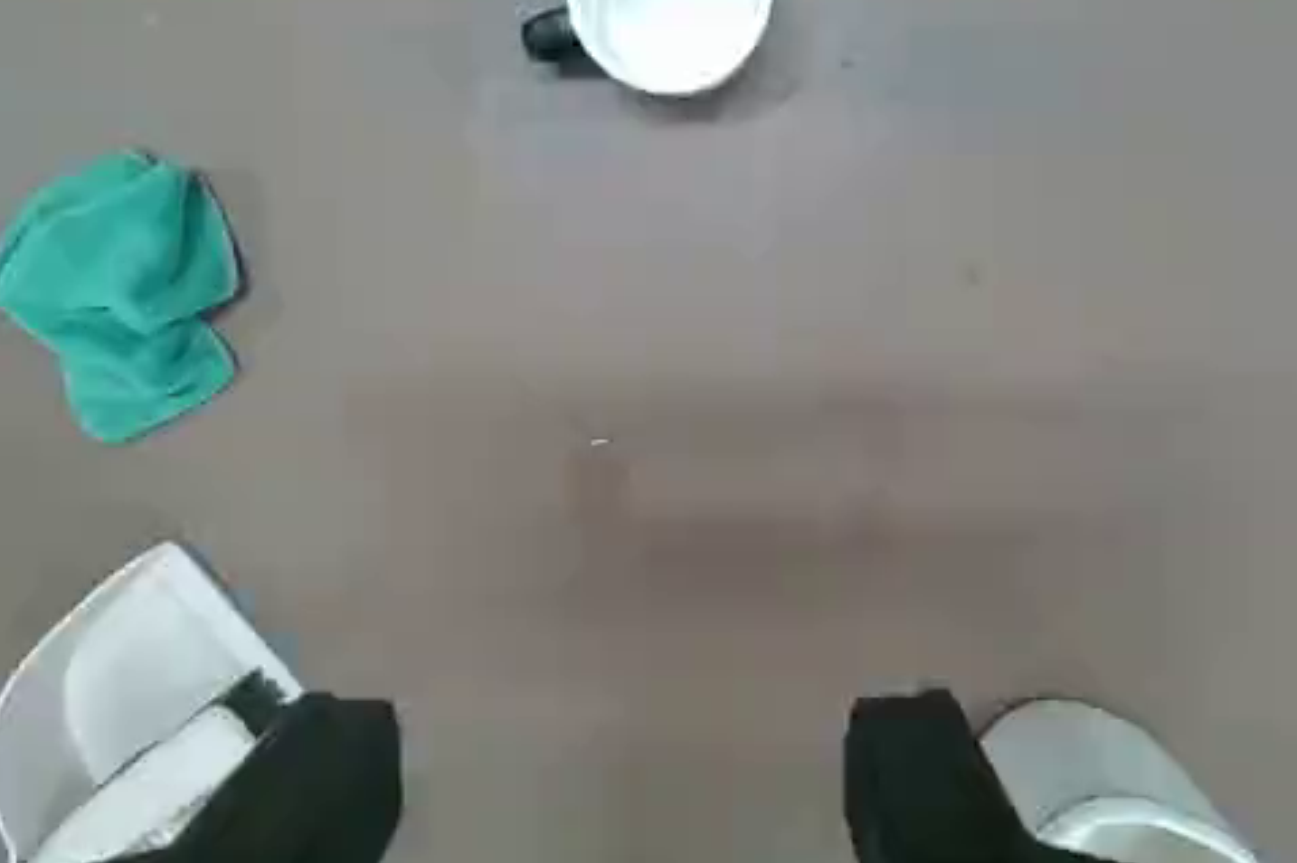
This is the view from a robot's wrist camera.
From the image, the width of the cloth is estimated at 12 centimetres.
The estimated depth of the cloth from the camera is 56 centimetres.
